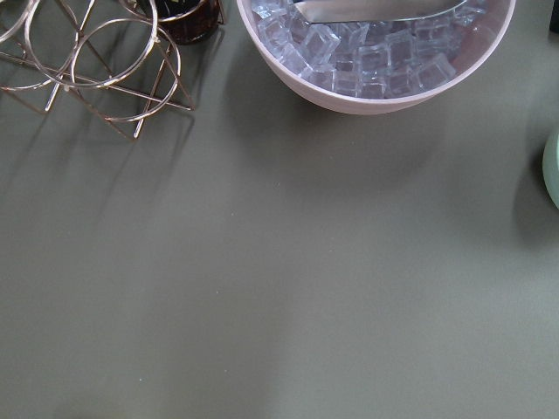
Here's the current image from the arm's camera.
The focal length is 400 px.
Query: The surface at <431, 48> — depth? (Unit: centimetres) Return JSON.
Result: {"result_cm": 31.3}
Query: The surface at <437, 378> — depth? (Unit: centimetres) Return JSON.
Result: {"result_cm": 33.6}
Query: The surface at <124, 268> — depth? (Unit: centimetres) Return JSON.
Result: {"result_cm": 35.4}
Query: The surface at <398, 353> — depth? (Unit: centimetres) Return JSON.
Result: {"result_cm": 33.9}
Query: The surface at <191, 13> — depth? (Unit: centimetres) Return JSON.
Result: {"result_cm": 33.3}
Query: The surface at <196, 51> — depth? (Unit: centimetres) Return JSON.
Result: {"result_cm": 38.2}
